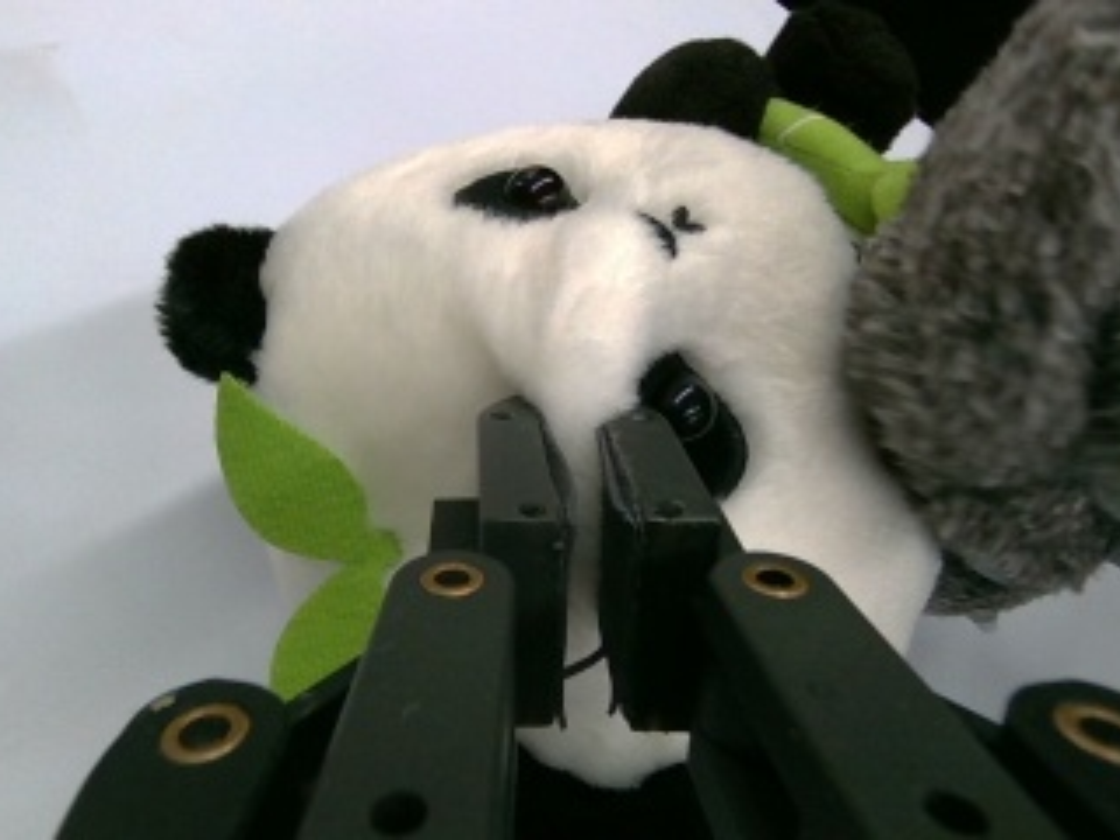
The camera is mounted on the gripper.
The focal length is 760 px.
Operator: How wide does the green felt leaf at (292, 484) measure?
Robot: ~0.018 m.
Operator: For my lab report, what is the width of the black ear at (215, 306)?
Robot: ~0.017 m.
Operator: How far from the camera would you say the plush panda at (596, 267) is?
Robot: ~0.116 m.
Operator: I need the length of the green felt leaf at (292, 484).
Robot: ~0.034 m.
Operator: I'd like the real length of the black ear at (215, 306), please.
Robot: ~0.026 m.
